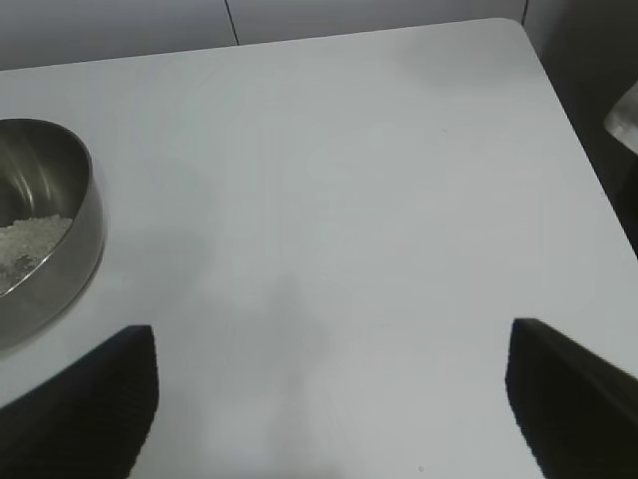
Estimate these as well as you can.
What's the length of the vector from the spot at 61,135 to the spot at 131,145? Answer in cm.
8.3 cm.
I want to know how far the spot at 131,145 is from the camera. Answer in cm.
50.3 cm.
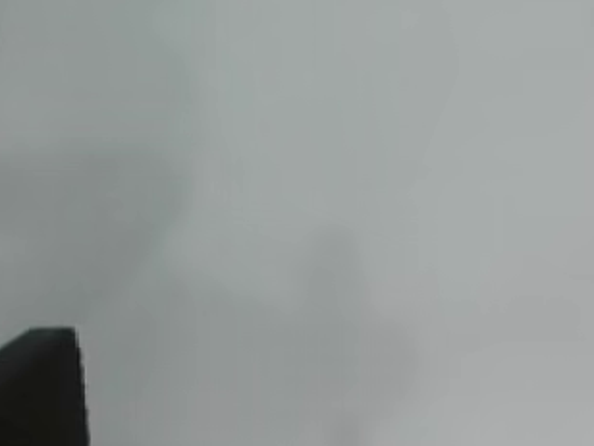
What's the length of the vector from the spot at 319,377 to the spot at 377,147? Answer in cm.
10.6 cm.
I want to know how far the spot at 415,408 is from the camera. Answer in cm.
33.6 cm.
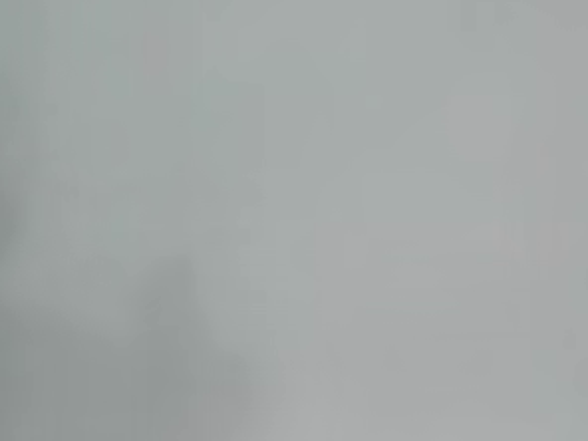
What's the length of the vector from the spot at 149,120 to the spot at 82,414? Answer in cm.
13.9 cm.
I want to know how far the spot at 237,394 is from the camera. Answer in cm.
34.7 cm.
